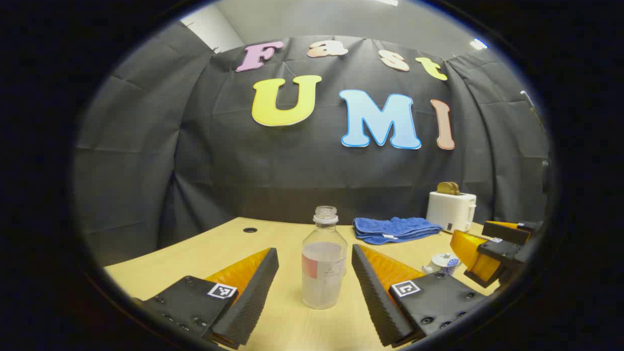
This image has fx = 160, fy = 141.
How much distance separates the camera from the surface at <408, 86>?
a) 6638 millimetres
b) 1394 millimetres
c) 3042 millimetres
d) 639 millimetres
d)

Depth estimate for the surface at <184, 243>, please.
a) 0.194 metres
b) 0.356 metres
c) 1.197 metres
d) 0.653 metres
b)

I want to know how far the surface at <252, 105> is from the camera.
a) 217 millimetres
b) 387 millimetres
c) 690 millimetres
c)

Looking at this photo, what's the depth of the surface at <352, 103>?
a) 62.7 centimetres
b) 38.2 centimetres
a)

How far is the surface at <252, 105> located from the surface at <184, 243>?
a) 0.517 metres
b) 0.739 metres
b)

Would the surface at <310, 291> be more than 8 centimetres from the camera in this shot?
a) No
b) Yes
b)

